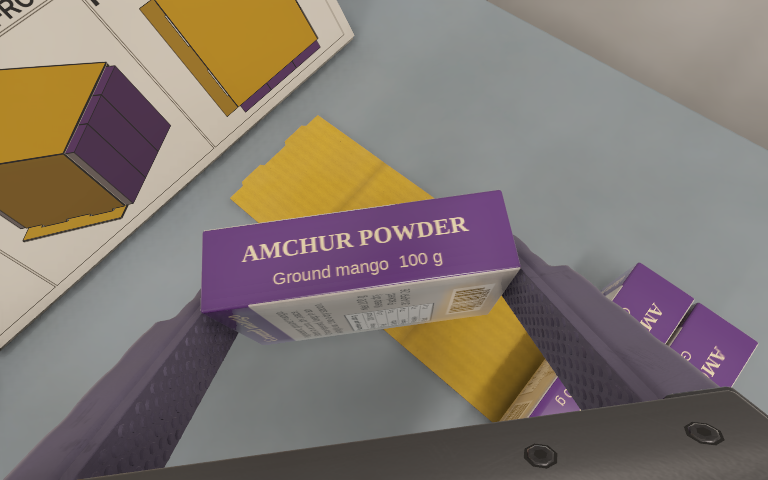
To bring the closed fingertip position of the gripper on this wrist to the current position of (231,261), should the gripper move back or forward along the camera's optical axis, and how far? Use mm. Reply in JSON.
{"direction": "back", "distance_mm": 41}

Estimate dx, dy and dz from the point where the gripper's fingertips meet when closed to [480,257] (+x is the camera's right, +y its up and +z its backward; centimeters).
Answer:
(4.2, 1.1, 4.6)

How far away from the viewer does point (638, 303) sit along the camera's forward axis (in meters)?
0.236

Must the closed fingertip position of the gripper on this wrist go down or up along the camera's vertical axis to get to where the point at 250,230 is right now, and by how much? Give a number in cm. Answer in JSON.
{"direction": "up", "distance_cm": 2.1}

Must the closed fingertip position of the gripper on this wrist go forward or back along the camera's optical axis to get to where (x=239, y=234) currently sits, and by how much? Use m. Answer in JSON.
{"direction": "back", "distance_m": 0.037}

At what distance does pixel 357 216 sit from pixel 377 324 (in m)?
0.066

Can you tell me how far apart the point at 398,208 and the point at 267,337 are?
9.1 centimetres

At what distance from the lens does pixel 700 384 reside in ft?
0.303

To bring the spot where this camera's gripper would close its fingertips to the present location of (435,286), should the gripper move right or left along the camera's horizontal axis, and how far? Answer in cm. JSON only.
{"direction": "right", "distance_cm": 2.7}

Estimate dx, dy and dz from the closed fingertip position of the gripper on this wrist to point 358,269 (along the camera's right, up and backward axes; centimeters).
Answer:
(-0.1, 0.7, 4.5)

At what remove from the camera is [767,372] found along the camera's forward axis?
11.37 inches

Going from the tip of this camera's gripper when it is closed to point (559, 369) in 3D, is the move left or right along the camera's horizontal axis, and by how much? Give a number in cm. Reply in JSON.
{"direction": "right", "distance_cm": 6.0}

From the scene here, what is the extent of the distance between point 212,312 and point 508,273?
105mm

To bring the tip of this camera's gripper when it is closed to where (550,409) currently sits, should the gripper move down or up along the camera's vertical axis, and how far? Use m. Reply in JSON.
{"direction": "down", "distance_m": 0.064}

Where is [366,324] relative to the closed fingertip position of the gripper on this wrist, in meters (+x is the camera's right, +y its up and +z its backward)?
(0.000, -0.022, -0.004)

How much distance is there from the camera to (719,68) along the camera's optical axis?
480 millimetres

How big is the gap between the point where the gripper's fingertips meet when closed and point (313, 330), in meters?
0.034

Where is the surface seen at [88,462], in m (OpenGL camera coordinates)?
(-0.062, -0.047, -0.097)

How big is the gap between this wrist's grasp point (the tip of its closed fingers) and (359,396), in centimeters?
12.5

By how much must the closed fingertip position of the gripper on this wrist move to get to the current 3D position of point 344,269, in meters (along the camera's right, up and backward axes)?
(-0.006, 0.007, 0.045)
